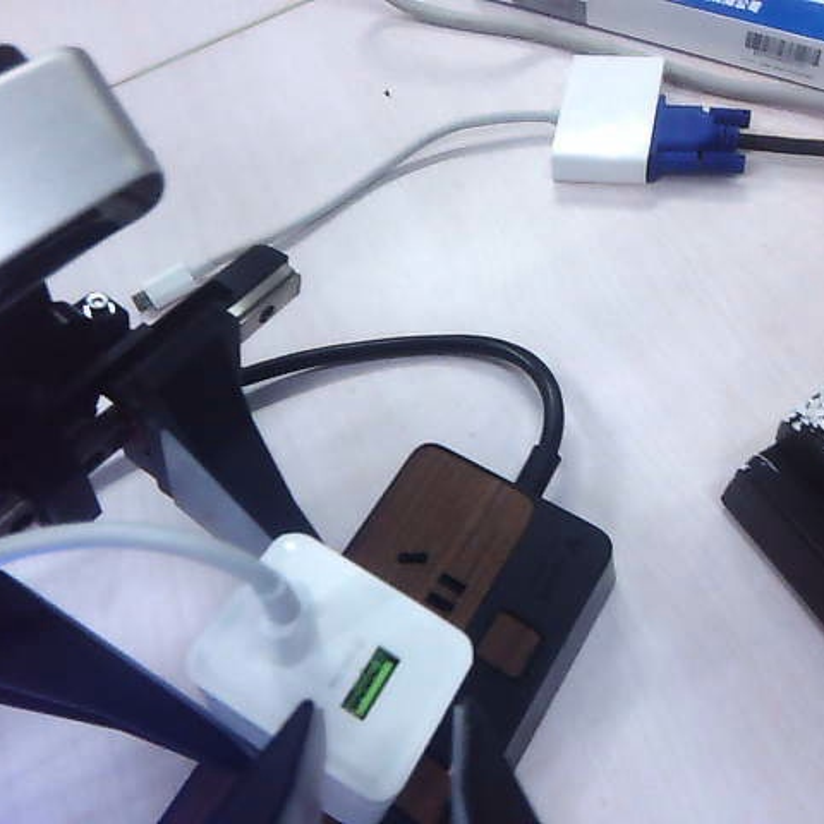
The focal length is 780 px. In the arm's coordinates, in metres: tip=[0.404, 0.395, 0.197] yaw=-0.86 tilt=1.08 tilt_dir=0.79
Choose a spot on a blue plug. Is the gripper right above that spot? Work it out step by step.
Blue plug: pixel (690, 139)
Where the gripper would land: (507, 806)
Gap right in the picture ≈ 0.078 m
Gap up in the picture ≈ 0.238 m
Picture right, in the arm's axes = (cos(yaw), sin(yaw)) = (cos(-0.86), sin(-0.86)) = (0.652, -0.758)
Picture up, in the arm's axes = (-sin(yaw), cos(yaw)) = (0.758, 0.652)
Move = gap right × picture right + gap up × picture up = 0.078 × (0.652, -0.758) + 0.238 × (0.758, 0.652) = (0.231, 0.096) m
Target = tip + move = (0.404, 0.395) + (0.231, 0.096) = (0.635, 0.491) m
Length of the move = √(0.231² + 0.096²) = 0.250 m
Lined up (within 0.02 m)? 0.250 ≥ 0.02, so no
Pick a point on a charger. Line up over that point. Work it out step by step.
Charger: pixel (333, 689)
Where the gripper would land: (507, 806)
Gap right in the picture ≈ -0.025 m
Gap up in the picture ≈ 0.014 m
Picture right, in the arm's axes = (cos(yaw), sin(yaw)) = (cos(-0.86), sin(-0.86)) = (0.652, -0.758)
Picture up, in the arm's axes = (-sin(yaw), cos(yaw)) = (0.758, 0.652)
Move = gap right × picture right + gap up × picture up = -0.025 × (0.652, -0.758) + 0.014 × (0.758, 0.652) = (-0.006, 0.028) m
Target = tip + move = (0.404, 0.395) + (-0.006, 0.028) = (0.398, 0.423) m
Length of the move = √((-0.006)² + 0.028²) = 0.029 m
Lined up before the move (within 0.02 m)? 0.029 ≥ 0.02, so no
